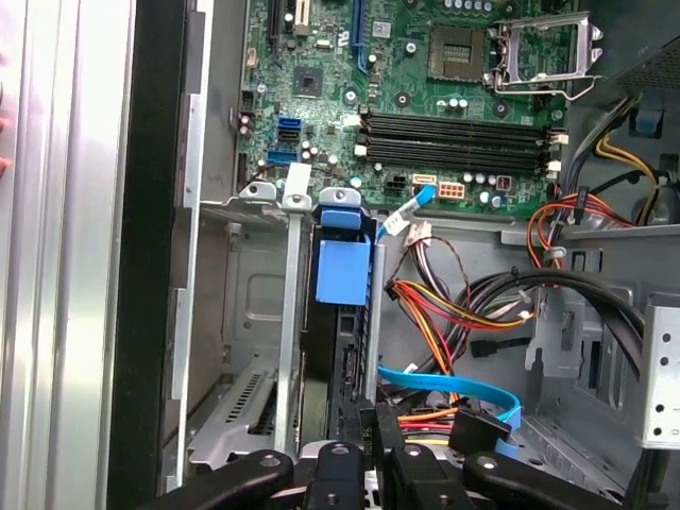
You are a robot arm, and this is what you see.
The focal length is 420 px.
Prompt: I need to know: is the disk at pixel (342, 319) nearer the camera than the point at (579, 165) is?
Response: yes

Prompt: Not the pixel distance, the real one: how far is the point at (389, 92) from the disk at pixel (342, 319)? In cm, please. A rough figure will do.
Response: 20 cm

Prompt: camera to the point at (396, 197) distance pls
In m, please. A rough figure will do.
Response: 0.31 m

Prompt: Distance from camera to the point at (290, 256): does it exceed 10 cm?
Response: yes

